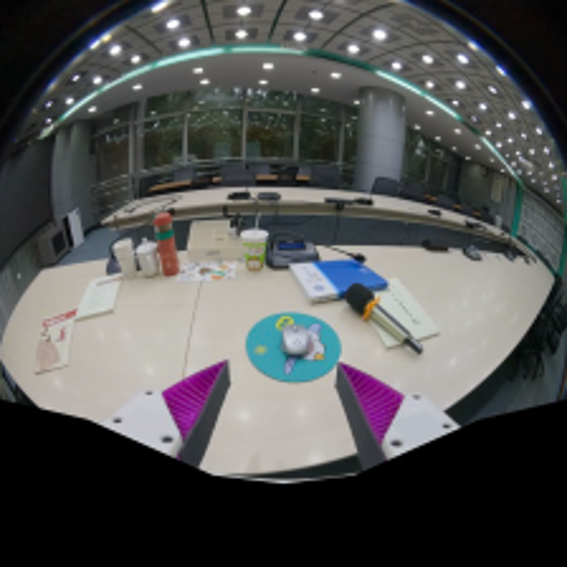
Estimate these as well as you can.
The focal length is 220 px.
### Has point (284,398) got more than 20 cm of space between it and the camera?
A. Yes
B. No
A

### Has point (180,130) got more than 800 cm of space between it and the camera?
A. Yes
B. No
B

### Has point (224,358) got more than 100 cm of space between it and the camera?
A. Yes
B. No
B

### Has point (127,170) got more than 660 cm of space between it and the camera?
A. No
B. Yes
A

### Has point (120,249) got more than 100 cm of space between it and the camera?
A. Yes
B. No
B

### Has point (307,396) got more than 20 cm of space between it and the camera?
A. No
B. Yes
B

